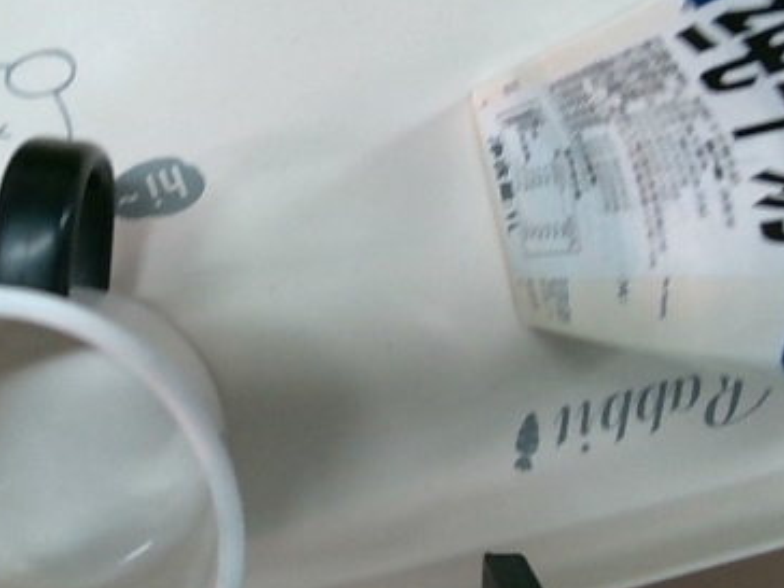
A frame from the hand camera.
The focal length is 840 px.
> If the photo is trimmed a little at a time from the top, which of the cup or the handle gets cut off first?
The handle
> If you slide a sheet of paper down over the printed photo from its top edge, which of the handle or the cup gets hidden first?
The handle
